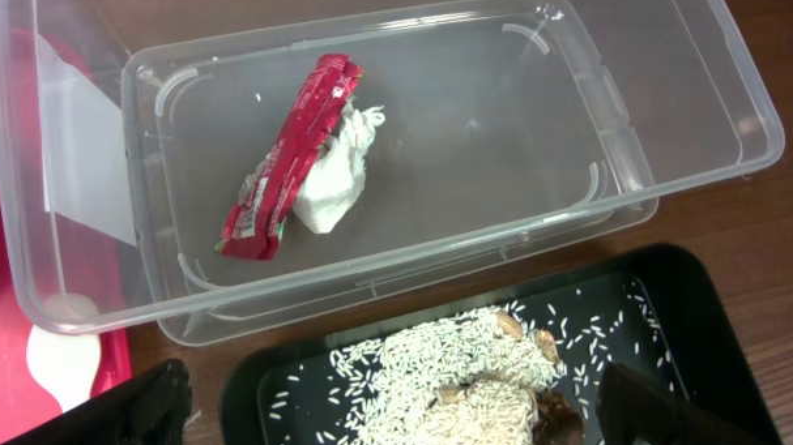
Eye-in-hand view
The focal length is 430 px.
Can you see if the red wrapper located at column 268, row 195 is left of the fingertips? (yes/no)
Yes

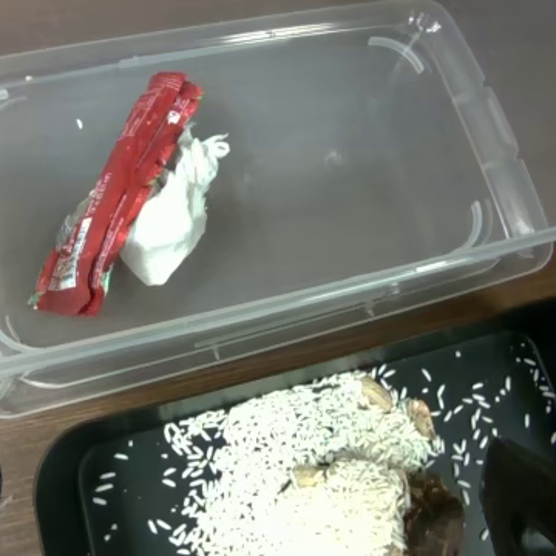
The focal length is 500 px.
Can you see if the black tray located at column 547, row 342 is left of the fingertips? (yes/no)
No

